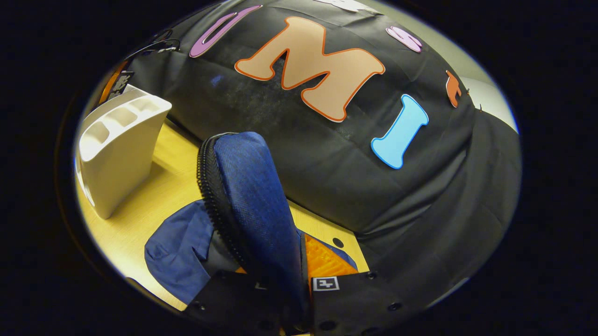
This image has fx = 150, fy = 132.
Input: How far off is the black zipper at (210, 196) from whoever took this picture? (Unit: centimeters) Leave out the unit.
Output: 5.4
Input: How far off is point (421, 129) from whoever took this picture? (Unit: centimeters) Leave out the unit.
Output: 40.0
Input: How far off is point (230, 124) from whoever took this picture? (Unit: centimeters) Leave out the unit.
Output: 39.2
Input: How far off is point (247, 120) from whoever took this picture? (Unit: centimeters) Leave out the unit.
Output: 38.8
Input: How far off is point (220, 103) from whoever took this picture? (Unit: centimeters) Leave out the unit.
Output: 35.8
